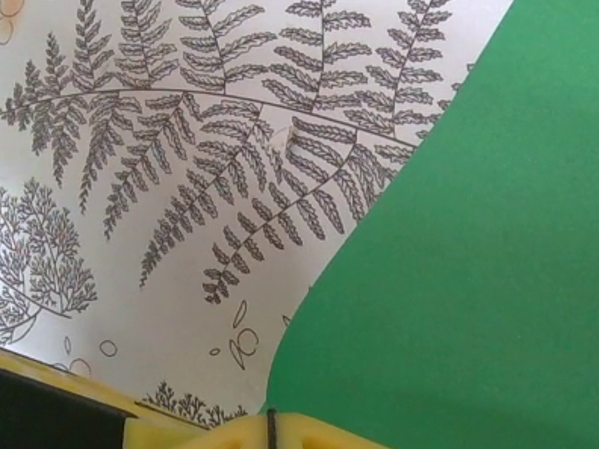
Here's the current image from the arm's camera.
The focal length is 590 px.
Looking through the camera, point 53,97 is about 6.8 in away.
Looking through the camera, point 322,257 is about 5.1 in away.
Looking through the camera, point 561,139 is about 4.2 in away.
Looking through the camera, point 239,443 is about 3.2 in away.
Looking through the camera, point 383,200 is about 4.8 in away.
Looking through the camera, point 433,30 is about 4.7 in away.
